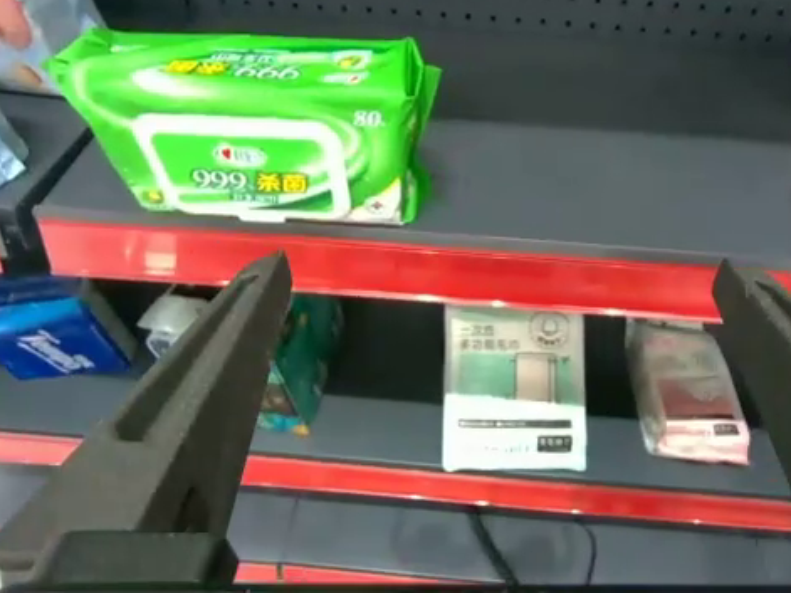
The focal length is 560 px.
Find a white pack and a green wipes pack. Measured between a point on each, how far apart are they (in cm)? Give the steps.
White pack: pixel (516, 350), depth ≈ 65.2 cm
Green wipes pack: pixel (257, 128), depth ≈ 29.8 cm
Difference across the image ≈ 23.0 cm
Depth difference = 65.2 - 29.8 = 35.4 cm
Total distance = √(difference across the image² + depth difference²) = √(23.0² + 35.4²) = 42.2 cm
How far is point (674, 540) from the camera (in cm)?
95.1
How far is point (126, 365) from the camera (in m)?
0.70
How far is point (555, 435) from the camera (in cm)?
64.5
